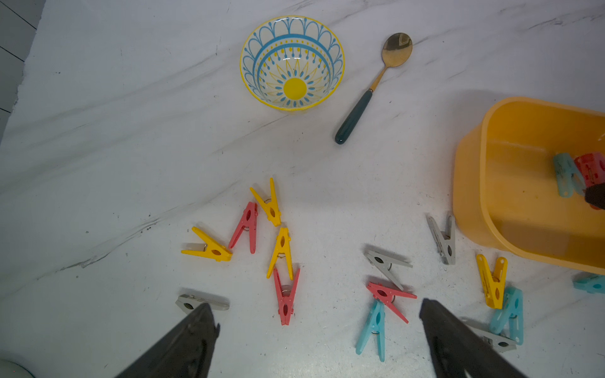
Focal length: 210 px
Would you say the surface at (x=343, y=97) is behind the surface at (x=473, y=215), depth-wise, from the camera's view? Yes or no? Yes
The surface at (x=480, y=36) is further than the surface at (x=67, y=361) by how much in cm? About 10.1 centimeters
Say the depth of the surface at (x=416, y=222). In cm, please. About 26.5 centimeters
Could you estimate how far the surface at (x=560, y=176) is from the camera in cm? About 27.7 centimeters
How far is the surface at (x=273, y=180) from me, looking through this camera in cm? About 26.8 centimeters
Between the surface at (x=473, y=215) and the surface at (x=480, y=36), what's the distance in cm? About 27.8 centimeters
